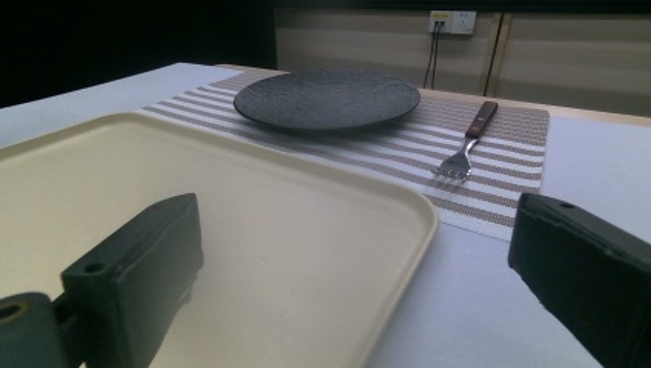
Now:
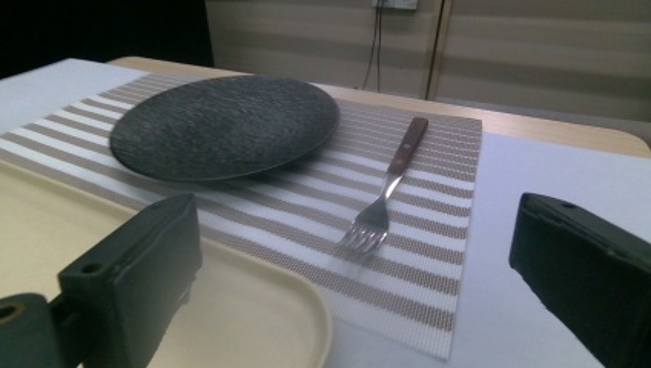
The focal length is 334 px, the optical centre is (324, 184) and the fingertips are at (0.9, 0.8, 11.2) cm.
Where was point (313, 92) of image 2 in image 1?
[394, 82]
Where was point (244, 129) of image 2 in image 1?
[335, 105]
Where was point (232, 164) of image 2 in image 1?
[332, 124]
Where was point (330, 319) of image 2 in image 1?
[436, 217]
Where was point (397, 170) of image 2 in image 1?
[474, 135]
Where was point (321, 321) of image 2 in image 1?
[425, 216]
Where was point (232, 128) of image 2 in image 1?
[325, 104]
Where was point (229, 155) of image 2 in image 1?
[328, 120]
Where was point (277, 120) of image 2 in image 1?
[362, 100]
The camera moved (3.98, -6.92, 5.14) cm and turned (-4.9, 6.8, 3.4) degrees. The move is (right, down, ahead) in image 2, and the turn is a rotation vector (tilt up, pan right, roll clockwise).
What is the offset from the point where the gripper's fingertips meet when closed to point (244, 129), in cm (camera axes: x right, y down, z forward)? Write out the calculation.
In image 1: (335, 105)
Lens distortion: small
With the camera's turn undone = (335, 105) rotated by (4.9, -6.8, -3.4) degrees = (289, 74)
Shift in y = 74 - 129 = -55 px
Pixels from centre = 74 - 184 = -110 px
Depth = (focal length * move down - pixels from centre * move ahead) / shift = (334 * (-6.92) - (-110) * 5.14) / (-55) = (-2311.28 - (-565.4)) / (-55) = -1745.88 / (-55) = 31.7 cm
Right of the camera = (x - centre x) * depth / focal length = (244 - 324) * 31.7 / 334 = -7.6 cm
Down from the camera = (y - centre y) * depth / focal length = (129 - 184) * 31.7 / 334 = -5.2 cm
From the fingertips = (right, down, depth) - fingertips = (-7.6, -5.2, 31.7) - (0.9, 0.8, 11.2) = (-8.5, -6.0, 20.5) cm
Between the fingers? no
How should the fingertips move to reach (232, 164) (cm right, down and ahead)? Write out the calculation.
In image 1: (332, 124)
Lens distortion: small
With the camera's turn undone = (332, 124) rotated by (4.9, -6.8, -3.4) degrees = (287, 94)
Shift in y = 94 - 164 = -70 px
Pixels from centre = 94 - 184 = -90 px
Depth = (focal length * move down - pixels from centre * move ahead) / shift = (334 * (-6.92) - (-90) * 5.14) / (-70) = (-2311.28 - (-462.6)) / (-70) = -1848.68 / (-70) = 26.4 cm
Right of the camera = (x - centre x) * depth / focal length = (232 - 324) * 26.4 / 334 = -7.3 cm
Down from the camera = (y - centre y) * depth / focal length = (164 - 184) * 26.4 / 334 = -1.6 cm
From the fingertips = (right, down, depth) - fingertips = (-7.3, -1.6, 26.4) - (0.9, 0.8, 11.2) = (-8.2, -2.4, 15.2) cm
Between the fingers? no
